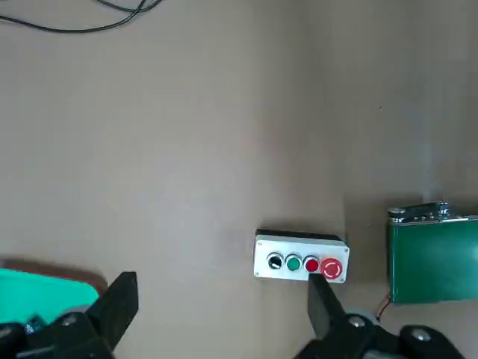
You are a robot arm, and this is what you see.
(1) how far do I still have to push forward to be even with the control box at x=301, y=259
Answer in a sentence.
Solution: Measured along the approach axis, the fingertips are short of the control box at x=301, y=259 by 35.3cm.
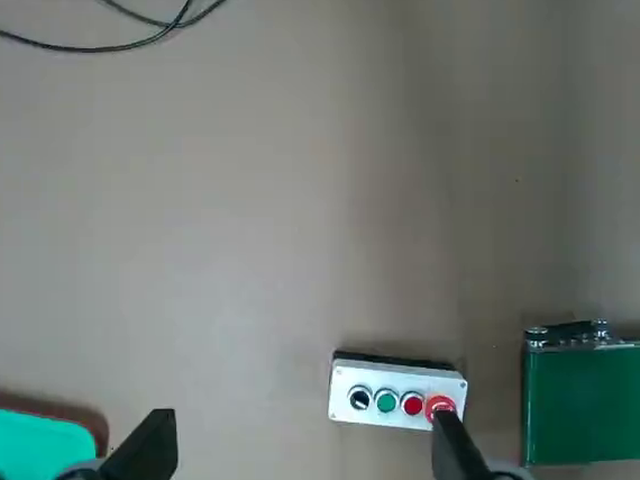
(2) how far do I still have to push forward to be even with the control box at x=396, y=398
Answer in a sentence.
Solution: Measured along the approach axis, the fingertips are short of the control box at x=396, y=398 by 36.7cm.
